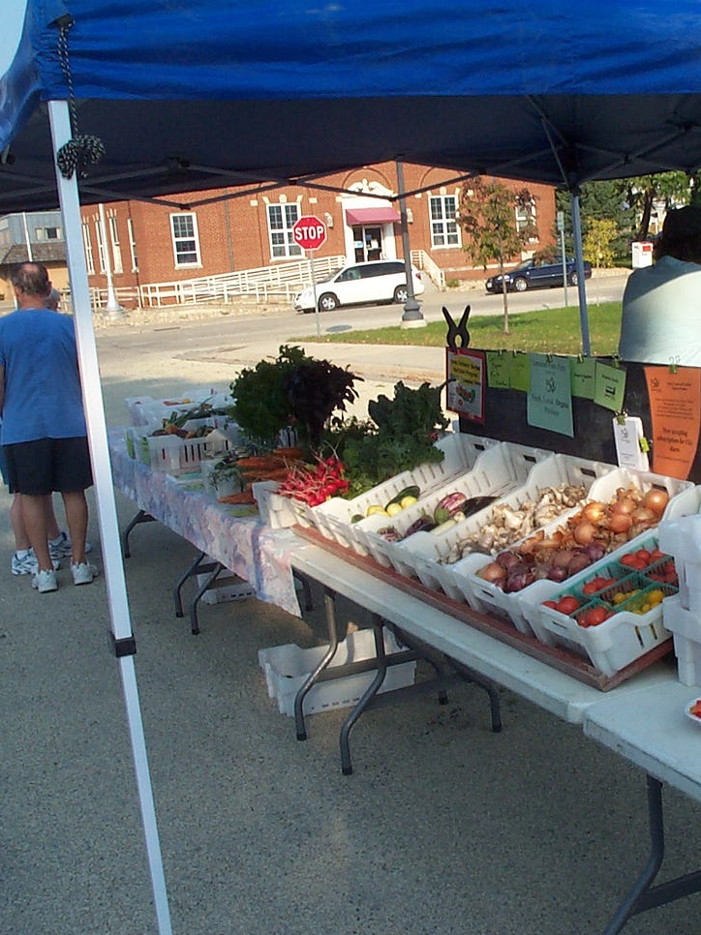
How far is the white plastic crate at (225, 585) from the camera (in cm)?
674.2
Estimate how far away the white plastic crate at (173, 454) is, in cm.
649.2
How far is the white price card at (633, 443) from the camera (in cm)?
411.3
